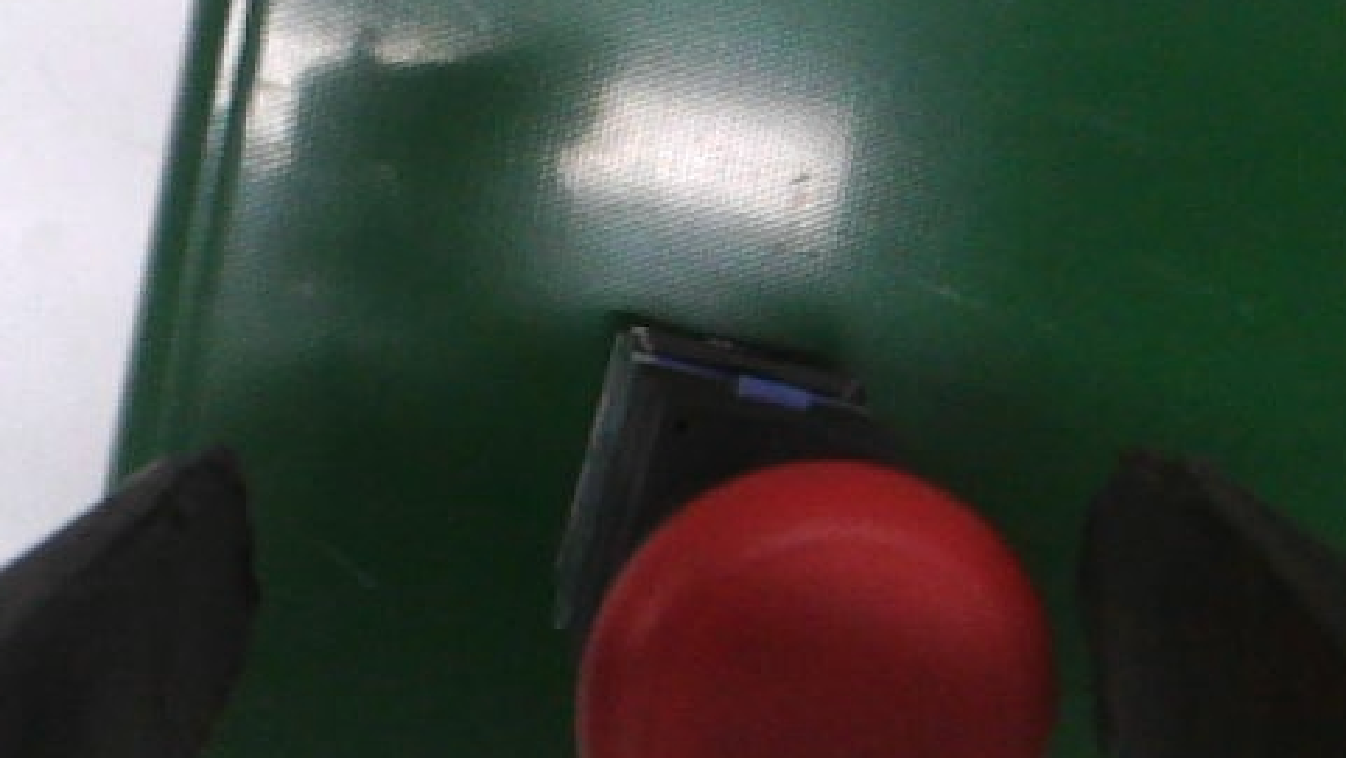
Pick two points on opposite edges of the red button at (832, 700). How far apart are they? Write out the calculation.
Physical size: about 4.2 cm
Opposite edges: (580, 700), (1053, 700)
Size in the image = 1053 - 580 = 473 px
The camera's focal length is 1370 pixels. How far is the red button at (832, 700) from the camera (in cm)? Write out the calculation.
Distance from the camera = focal length * physical size / size in the image = 1370 * 4.2 / 473 = 12.2 cm
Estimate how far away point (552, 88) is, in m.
0.175
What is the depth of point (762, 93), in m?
0.179
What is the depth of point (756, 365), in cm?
16.2
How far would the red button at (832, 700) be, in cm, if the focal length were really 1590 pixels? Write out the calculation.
Distance from the camera = focal length * physical size / size in the image = 1590 * 4.2 / 473 = 14.1 cm
